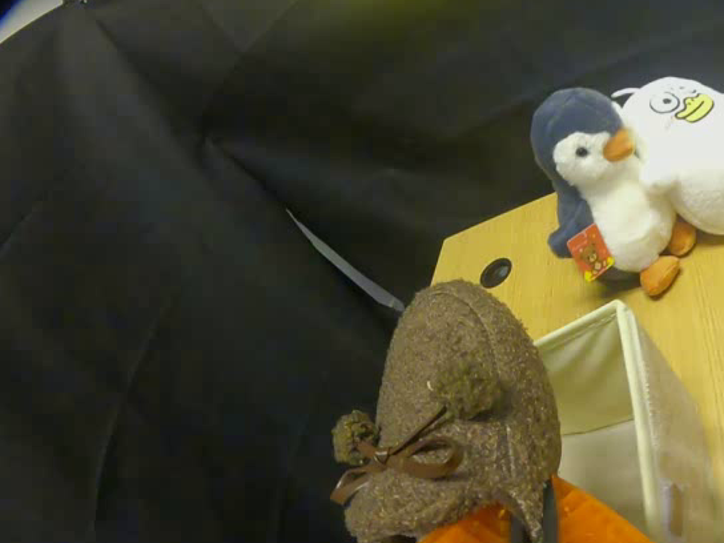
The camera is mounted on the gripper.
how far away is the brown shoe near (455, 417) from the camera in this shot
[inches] 5.0 in
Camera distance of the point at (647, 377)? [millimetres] 175 mm
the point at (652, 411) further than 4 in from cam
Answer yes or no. yes
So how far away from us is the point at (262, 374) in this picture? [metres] 0.882 m
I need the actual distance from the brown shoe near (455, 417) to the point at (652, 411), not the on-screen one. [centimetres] 11.2 cm
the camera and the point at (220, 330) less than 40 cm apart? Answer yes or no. no
